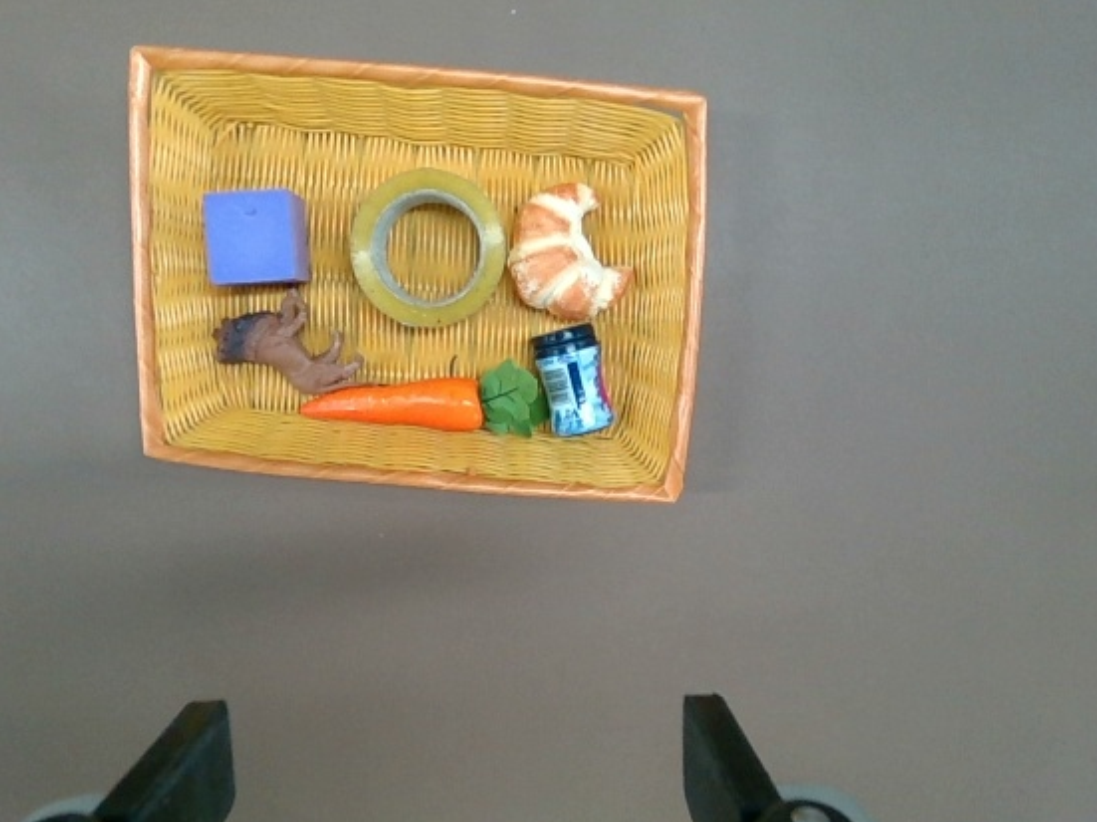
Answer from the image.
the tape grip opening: 0.111 m.
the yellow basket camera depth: 0.571 m.
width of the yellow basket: 0.396 m.
